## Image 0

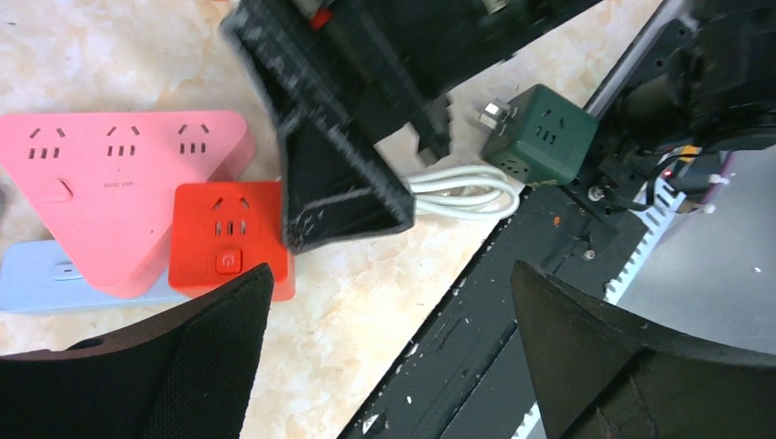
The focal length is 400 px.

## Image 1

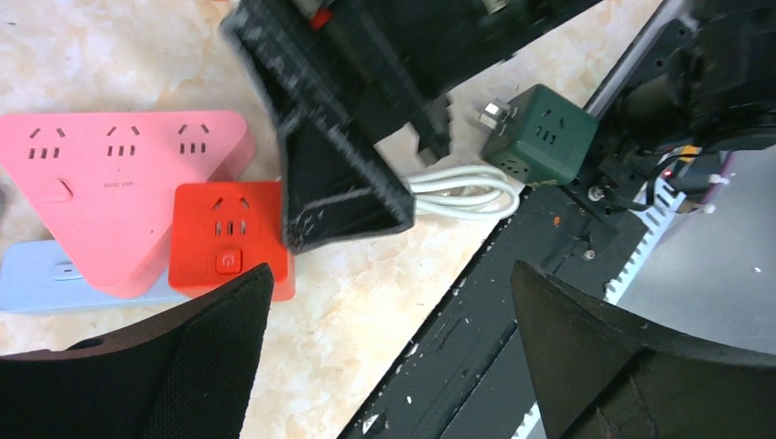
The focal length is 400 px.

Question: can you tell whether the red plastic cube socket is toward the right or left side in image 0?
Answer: Left.

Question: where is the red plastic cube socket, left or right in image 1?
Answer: Left.

